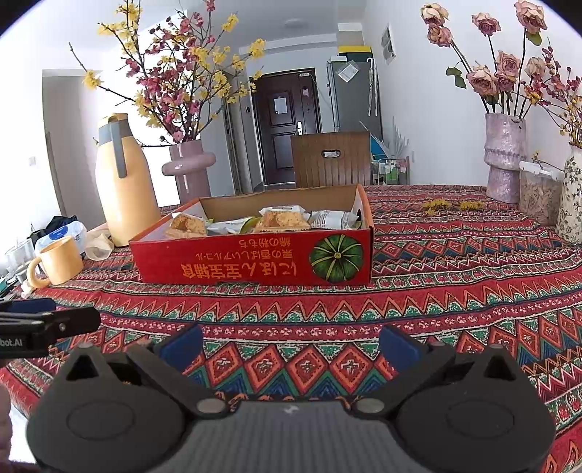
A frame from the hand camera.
**Say whether the red cardboard box @ 255,263 sits closer to the lens than the yellow thermos @ 122,182 does.**
Yes

**Say whether the point at 347,48 sits closer to the lens than the yellow mug @ 59,260 does.**
No

**Say whether the point at 315,381 sits closer to the lens than the point at 426,243 does.**
Yes

**Say whether the point at 369,389 sits closer to the lens than the point at 327,146 does.**
Yes

